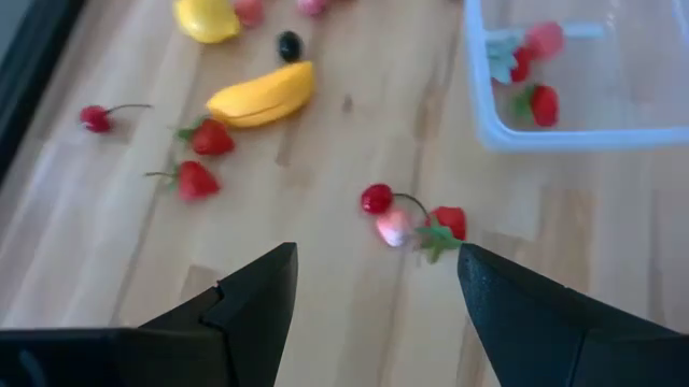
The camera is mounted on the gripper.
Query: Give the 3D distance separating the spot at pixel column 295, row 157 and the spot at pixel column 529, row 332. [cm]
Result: ~24.8 centimeters
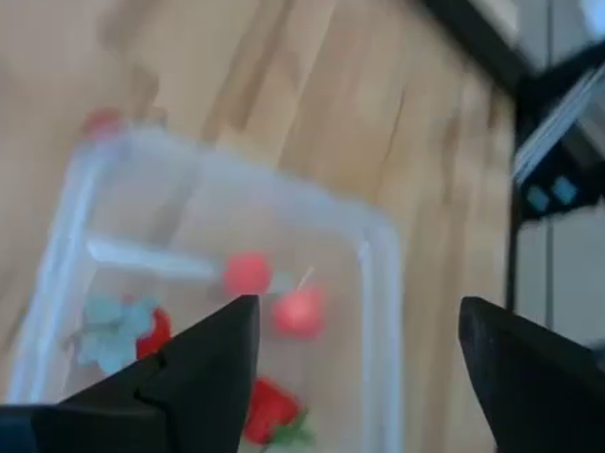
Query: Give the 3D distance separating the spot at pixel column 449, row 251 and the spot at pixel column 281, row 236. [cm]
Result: ~18.1 centimeters
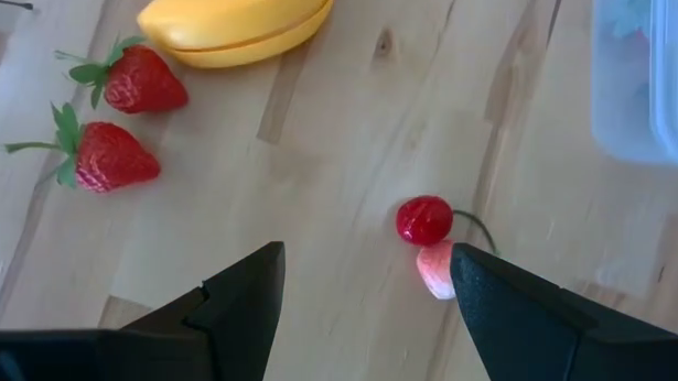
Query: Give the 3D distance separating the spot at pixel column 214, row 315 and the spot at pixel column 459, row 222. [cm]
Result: ~14.8 centimeters
